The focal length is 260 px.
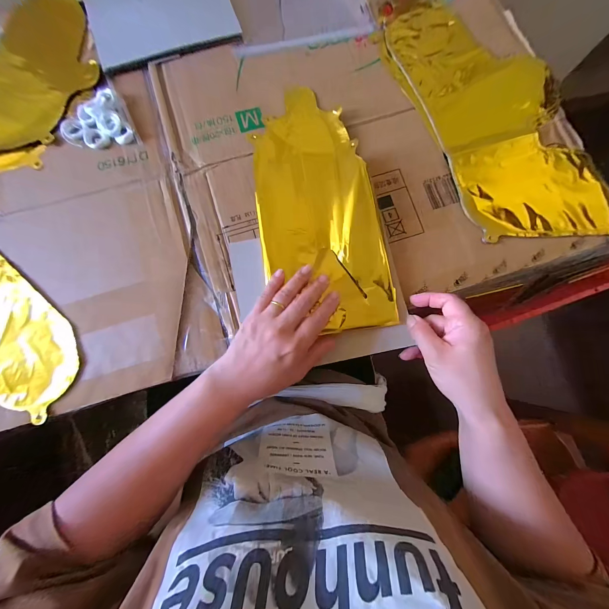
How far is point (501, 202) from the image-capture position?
1.081 feet

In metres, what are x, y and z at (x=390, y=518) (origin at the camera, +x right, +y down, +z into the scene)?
(0.069, 0.172, 0.208)

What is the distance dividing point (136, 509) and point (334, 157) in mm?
411

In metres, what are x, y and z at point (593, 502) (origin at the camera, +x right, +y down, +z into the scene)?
(0.655, 0.449, 0.589)

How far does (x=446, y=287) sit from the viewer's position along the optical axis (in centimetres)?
31.3

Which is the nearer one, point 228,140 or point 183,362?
point 183,362

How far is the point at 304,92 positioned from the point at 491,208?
287mm

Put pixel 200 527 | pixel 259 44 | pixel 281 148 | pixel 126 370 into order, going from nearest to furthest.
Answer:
pixel 200 527, pixel 126 370, pixel 281 148, pixel 259 44

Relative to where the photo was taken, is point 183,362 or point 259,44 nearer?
point 183,362

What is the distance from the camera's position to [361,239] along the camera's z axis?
30.0cm

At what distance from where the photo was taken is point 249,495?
221 mm

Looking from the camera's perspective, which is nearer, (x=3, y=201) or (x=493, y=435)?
(x=493, y=435)

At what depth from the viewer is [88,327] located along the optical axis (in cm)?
29.6

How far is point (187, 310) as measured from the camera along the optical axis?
30.6 centimetres

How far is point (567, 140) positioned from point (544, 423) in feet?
2.19

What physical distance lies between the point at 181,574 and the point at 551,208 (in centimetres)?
51.0

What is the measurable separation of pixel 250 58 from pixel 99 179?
266mm

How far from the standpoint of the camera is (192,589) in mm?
156

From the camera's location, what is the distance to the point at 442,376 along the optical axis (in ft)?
0.83

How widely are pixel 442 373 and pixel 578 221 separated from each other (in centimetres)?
28.0

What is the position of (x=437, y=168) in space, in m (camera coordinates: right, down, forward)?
(0.170, -0.174, 0.332)

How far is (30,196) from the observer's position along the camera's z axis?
333 mm

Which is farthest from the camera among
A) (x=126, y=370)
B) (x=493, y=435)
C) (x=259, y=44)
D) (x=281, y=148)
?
(x=259, y=44)
